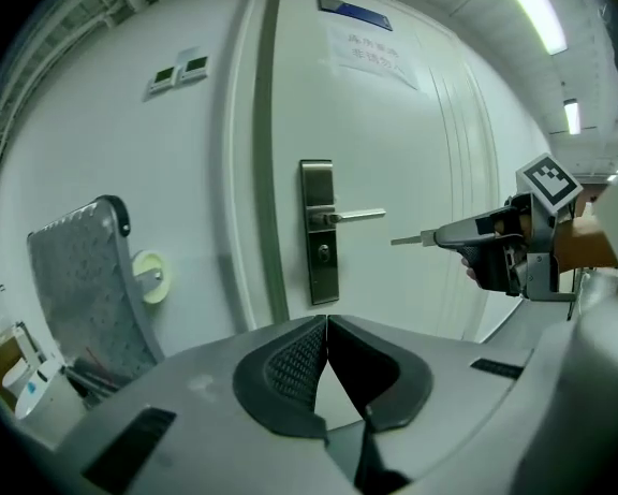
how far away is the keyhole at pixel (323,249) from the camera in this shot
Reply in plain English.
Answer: The distance between the lens and the keyhole at pixel (323,249) is 0.354 metres.
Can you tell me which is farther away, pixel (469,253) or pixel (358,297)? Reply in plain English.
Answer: Of pixel (469,253) and pixel (358,297), the more distant from the viewpoint is pixel (358,297).
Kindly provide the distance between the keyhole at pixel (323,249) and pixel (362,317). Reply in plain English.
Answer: A straight line from the keyhole at pixel (323,249) to pixel (362,317) would be 0.233 metres long.
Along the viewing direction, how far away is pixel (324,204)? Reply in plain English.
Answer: The depth of pixel (324,204) is 0.335 metres.
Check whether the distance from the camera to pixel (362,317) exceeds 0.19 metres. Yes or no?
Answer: yes
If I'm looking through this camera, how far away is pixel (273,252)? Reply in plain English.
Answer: The z-distance from the camera to pixel (273,252) is 0.359 metres.
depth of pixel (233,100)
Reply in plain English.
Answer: The camera depth at pixel (233,100) is 0.278 metres.
